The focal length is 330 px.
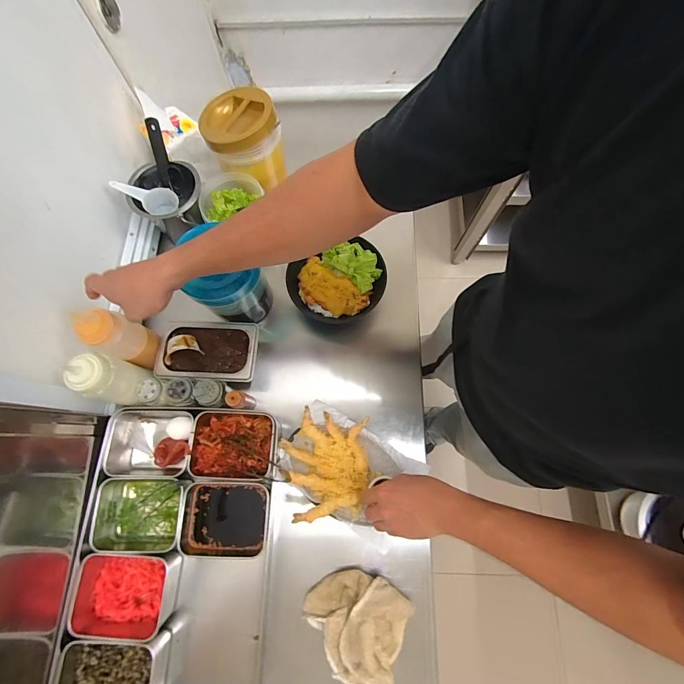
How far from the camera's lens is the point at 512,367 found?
0.344 metres

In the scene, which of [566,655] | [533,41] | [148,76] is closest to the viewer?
[533,41]

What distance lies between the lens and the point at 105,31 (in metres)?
0.627

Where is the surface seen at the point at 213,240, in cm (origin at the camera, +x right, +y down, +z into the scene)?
(-14.6, -11.5, 37.5)

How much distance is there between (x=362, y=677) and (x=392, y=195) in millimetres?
642

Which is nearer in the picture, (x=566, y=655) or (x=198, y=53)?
(x=198, y=53)

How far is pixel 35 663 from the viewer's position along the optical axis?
1.597 feet

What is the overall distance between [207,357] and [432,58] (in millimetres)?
1321

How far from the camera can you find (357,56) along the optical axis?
1.163 meters

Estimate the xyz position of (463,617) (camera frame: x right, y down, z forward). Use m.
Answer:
(0.569, 1.293, 1.545)

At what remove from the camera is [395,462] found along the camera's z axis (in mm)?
543

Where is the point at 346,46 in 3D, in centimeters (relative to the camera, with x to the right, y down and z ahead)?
(1.4, -101.8, 113.5)

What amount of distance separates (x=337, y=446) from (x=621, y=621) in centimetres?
36.4

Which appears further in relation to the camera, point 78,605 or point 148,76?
point 148,76

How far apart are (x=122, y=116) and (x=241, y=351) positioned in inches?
21.61

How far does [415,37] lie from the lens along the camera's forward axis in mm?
1120

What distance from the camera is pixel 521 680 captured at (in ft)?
4.504

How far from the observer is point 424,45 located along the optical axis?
45.06 inches

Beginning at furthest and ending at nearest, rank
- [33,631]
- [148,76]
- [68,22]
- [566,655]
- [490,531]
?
[566,655] → [148,76] → [68,22] → [33,631] → [490,531]

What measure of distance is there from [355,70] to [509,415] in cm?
136.3

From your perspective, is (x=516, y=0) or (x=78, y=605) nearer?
(x=516, y=0)

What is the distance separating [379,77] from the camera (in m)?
1.238

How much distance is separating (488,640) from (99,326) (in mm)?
1971
